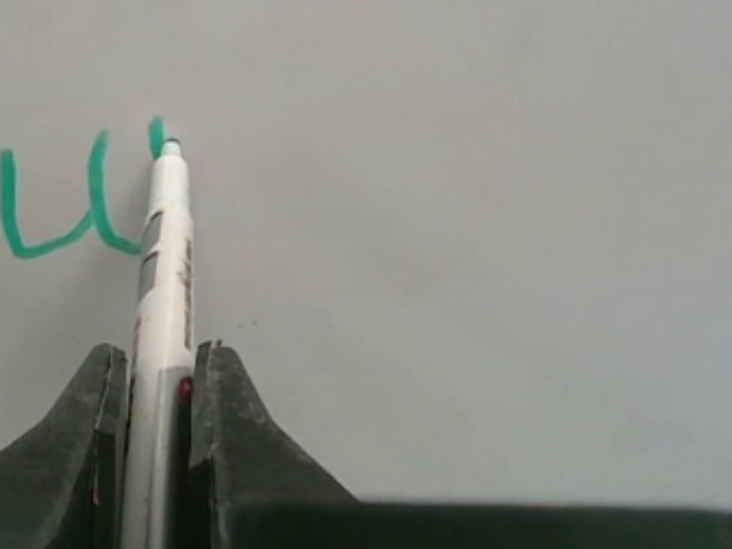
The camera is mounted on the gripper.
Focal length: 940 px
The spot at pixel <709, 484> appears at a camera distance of 12.0 inches.
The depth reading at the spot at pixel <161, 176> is 7.6 inches.
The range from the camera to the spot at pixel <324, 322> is 9.4 inches.
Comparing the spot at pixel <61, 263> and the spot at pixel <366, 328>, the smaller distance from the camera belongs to the spot at pixel <61, 263>.
